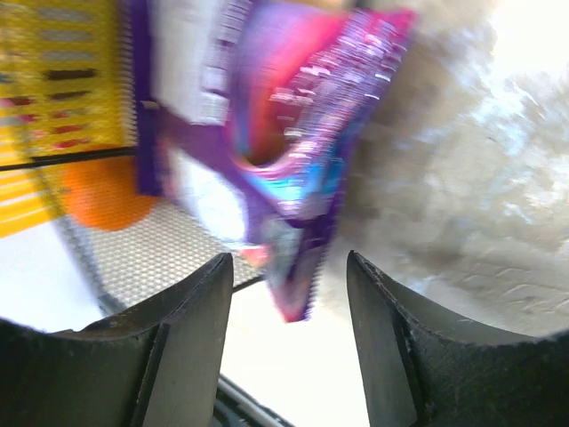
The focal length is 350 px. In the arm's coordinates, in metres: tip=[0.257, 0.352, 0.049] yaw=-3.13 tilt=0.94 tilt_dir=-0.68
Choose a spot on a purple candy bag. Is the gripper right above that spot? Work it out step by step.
Purple candy bag: at (208, 129)
Spot straight below the gripper: (349, 235)
Offset right in the picture ≈ -0.045 m
Offset up in the picture ≈ 0.053 m
Picture right, in the arm's axes = (cos(yaw), sin(yaw)) = (cos(-3.13), sin(-3.13)) = (-1.000, -0.012)
Picture up, in the arm's axes = (-sin(yaw), cos(yaw)) = (0.012, -1.000)
Move = offset right * picture right + offset up * picture up = -0.045 * (-1.000, -0.012) + 0.053 * (0.012, -1.000) = (0.046, -0.052) m
New position = tip + move = (0.257, 0.352) + (0.046, -0.052) = (0.303, 0.300) m
Distance to move = sqrt(0.046^2 + (-0.052)^2) = 0.069 m
Lined up (within 0.02 m)? 0.069 >= 0.02, so no
